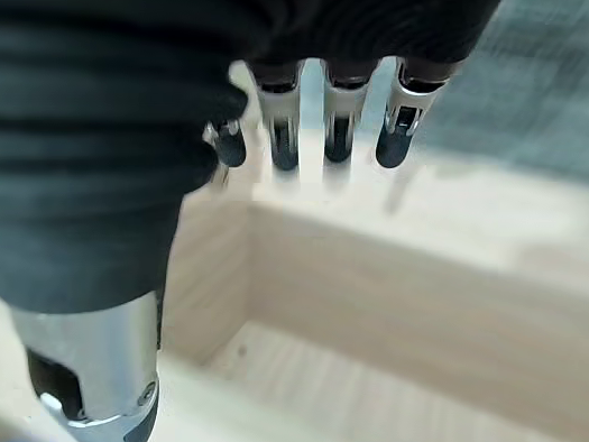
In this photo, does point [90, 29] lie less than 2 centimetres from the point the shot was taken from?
Nope.
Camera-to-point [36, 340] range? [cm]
6.1
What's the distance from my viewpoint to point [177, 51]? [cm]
4.8
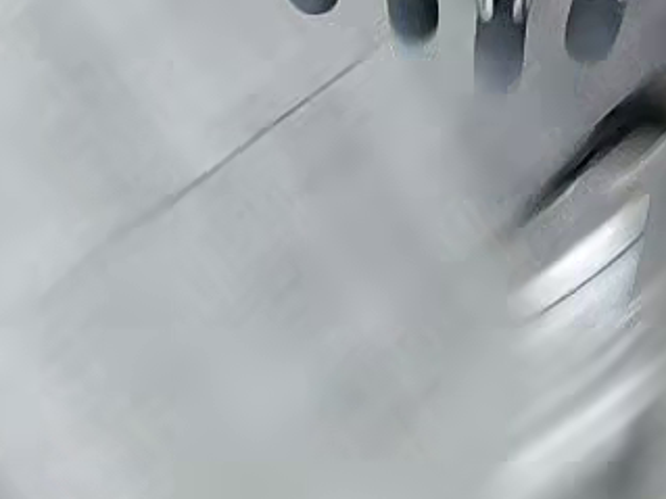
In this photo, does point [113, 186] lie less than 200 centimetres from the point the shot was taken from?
Yep.
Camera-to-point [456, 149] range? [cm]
64.6
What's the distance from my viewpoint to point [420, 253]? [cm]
67.4
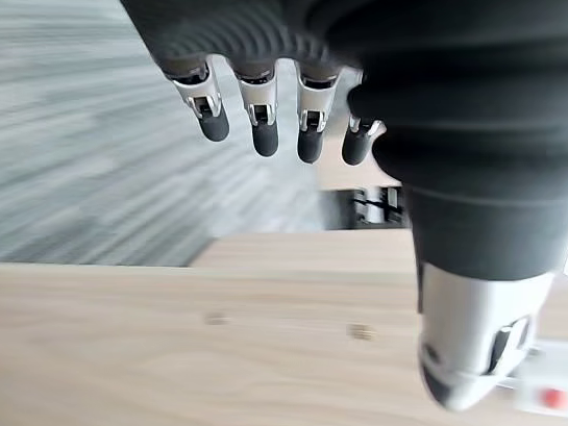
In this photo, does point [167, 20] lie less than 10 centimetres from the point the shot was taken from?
Yep.
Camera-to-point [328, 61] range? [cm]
7.0
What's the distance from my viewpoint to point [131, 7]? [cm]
7.2
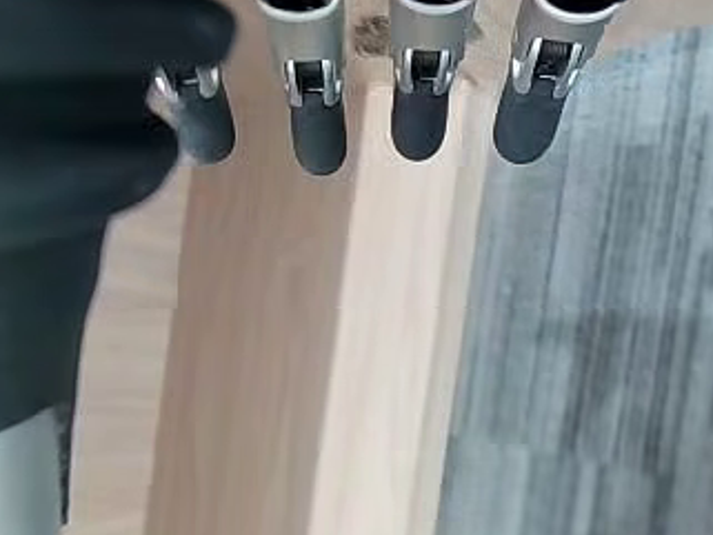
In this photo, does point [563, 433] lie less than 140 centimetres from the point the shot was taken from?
Yep.
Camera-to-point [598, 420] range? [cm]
63.3
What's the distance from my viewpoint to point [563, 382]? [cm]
65.2
